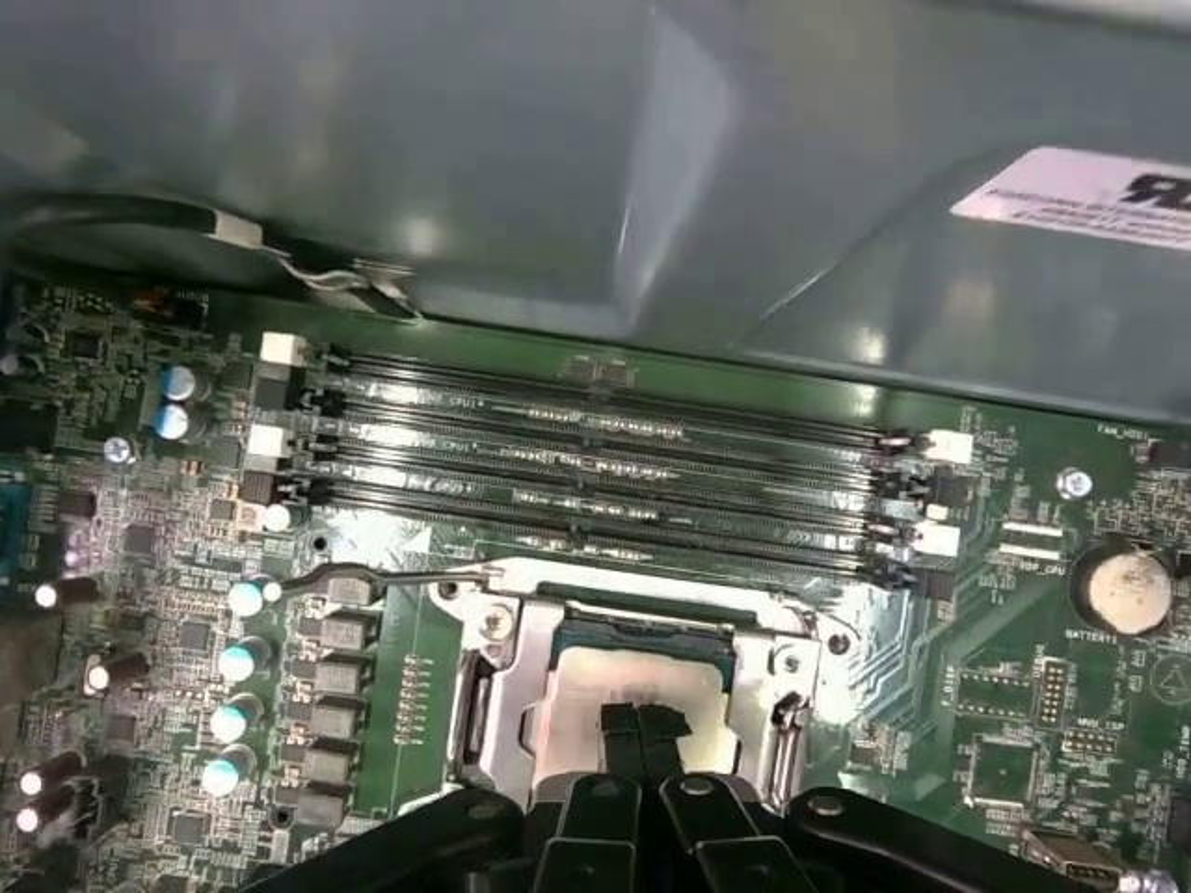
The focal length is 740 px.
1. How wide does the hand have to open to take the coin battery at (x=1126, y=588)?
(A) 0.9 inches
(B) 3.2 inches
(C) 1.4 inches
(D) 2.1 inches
(A) 0.9 inches
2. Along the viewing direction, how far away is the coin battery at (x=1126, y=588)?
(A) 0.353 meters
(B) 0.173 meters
(B) 0.173 meters
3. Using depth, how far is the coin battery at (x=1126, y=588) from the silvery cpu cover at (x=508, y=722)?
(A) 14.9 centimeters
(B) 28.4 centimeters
(A) 14.9 centimeters
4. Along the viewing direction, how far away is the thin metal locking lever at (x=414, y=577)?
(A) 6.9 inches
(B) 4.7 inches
(A) 6.9 inches
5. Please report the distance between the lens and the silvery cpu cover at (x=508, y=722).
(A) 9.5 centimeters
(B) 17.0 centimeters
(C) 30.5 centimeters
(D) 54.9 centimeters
(B) 17.0 centimeters
